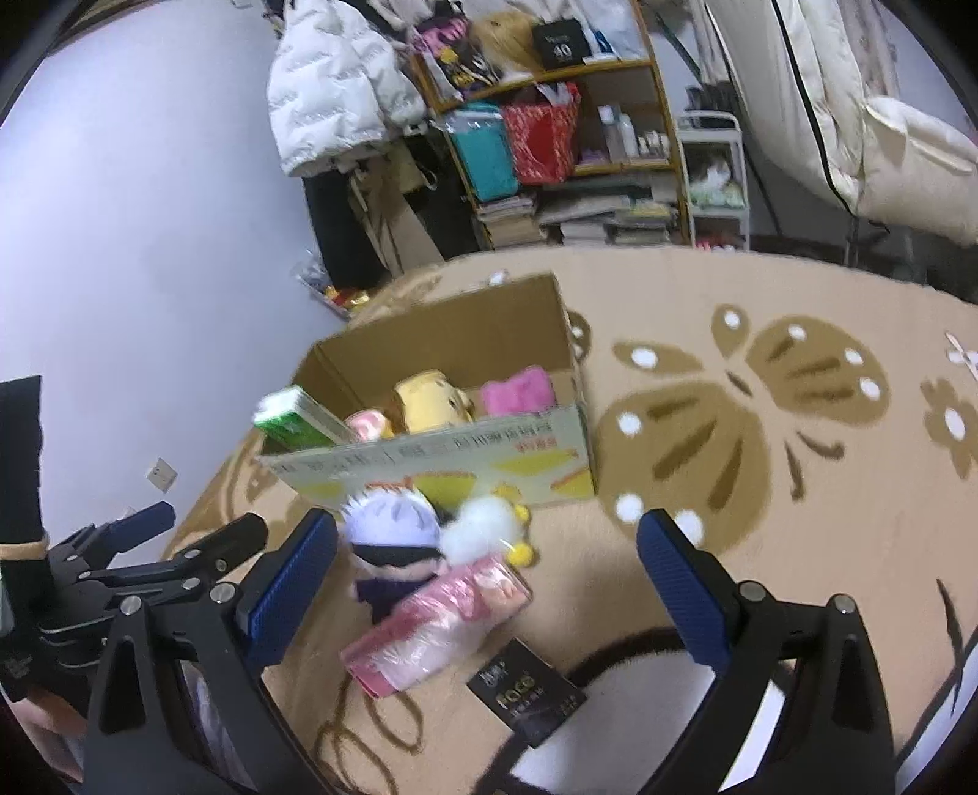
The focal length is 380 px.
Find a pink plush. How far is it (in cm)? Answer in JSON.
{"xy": [517, 391], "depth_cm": 29.7}
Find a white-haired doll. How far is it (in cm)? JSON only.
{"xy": [391, 543], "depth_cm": 23.7}
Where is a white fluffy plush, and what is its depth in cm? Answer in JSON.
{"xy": [489, 525], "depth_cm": 23.3}
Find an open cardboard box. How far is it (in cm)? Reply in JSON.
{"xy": [441, 464], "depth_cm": 23.6}
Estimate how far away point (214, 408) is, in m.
1.030
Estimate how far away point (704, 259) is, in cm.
44.1
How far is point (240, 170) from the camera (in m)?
0.904
